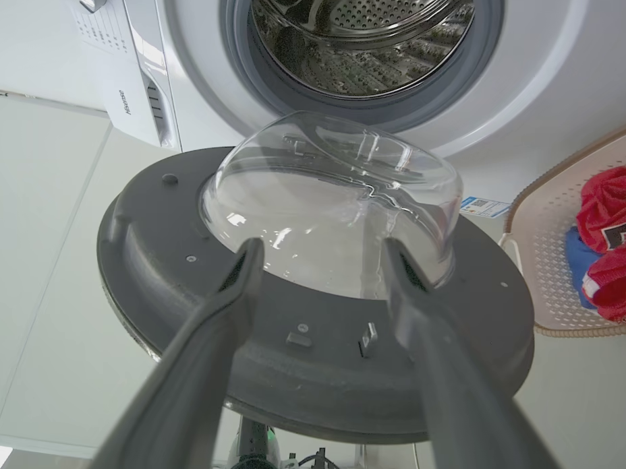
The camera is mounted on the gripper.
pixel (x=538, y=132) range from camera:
49.5 centimeters
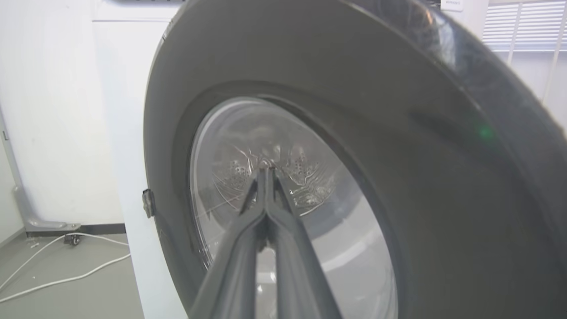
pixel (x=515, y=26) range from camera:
171.0 centimeters
